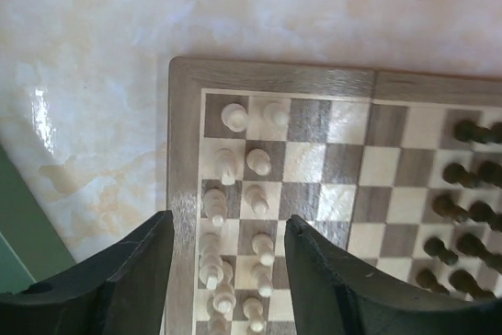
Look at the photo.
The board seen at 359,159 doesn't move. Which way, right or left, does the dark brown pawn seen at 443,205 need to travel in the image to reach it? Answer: left
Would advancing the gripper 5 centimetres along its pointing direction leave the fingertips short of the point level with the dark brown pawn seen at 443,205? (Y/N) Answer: Y
